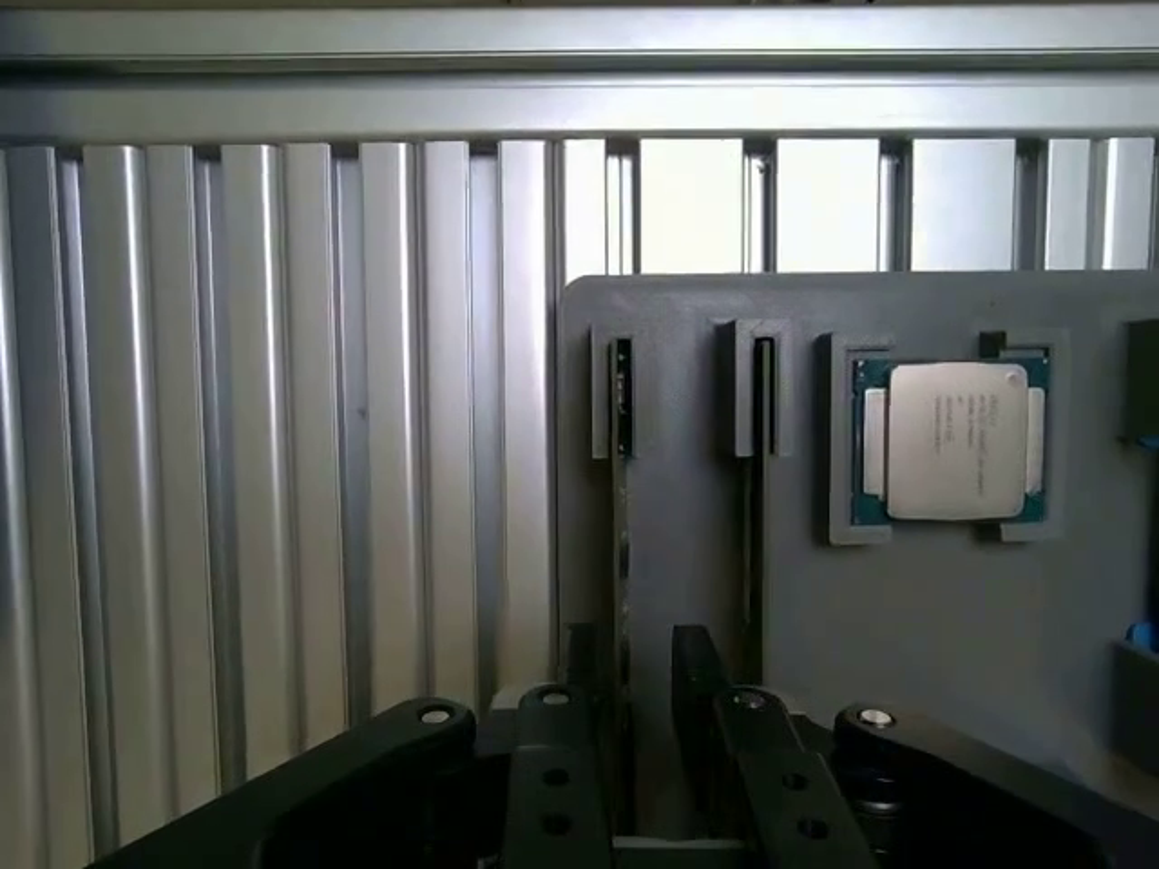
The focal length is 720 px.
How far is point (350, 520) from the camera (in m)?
0.212
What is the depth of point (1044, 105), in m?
0.205
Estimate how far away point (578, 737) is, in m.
0.096
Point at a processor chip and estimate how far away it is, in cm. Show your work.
Position in the image: (960, 426)
Edges: (959, 362), (959, 520)
Size in pixels = 520 - 362 = 158 px
True size ≈ 4.2 cm
Depth = focal length * true size / size in pixels = 720 * 4.2 / 158 = 19.1 cm
